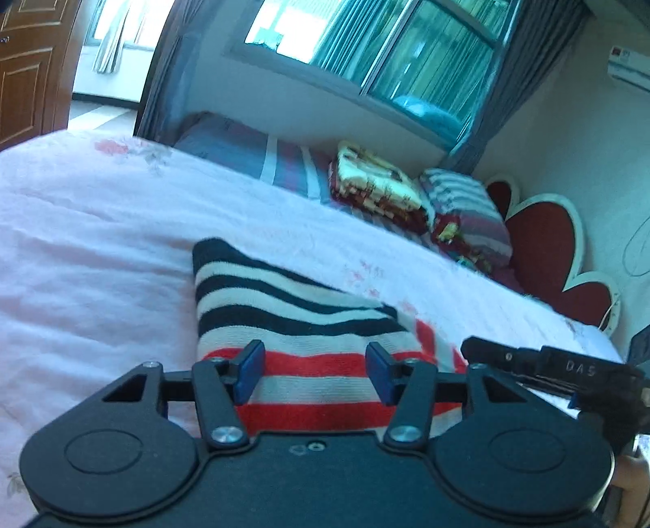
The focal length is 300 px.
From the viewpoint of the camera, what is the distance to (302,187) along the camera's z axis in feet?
4.059

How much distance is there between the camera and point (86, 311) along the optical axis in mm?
171

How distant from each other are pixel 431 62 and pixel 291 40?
977 millimetres

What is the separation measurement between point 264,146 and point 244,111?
13.22 inches

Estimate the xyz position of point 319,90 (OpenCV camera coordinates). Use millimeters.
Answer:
(19, -1078, 1520)

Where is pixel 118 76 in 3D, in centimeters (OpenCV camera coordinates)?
(-212.0, -213.8, 217.1)

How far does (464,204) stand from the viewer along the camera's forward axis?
1.468 meters

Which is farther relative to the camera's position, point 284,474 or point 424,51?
point 424,51

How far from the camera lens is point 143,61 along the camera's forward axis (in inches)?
86.18

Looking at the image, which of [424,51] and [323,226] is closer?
[323,226]

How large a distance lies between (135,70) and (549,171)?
12.743 feet

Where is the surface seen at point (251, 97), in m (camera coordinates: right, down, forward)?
(-0.369, -1.024, 1.492)

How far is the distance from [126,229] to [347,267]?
268 mm

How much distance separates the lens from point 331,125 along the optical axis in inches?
65.28

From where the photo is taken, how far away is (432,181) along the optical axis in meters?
1.698

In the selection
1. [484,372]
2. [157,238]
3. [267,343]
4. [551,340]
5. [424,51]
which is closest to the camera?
[484,372]

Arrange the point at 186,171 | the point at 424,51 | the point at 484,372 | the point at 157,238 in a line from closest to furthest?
the point at 484,372 → the point at 157,238 → the point at 186,171 → the point at 424,51

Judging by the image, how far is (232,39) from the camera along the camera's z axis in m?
1.256

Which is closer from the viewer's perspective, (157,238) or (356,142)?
(157,238)

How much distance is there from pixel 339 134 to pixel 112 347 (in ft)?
5.894

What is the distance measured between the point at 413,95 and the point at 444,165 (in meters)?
0.553

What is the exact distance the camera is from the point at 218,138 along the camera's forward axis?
128.1 cm

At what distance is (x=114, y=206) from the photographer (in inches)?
10.32
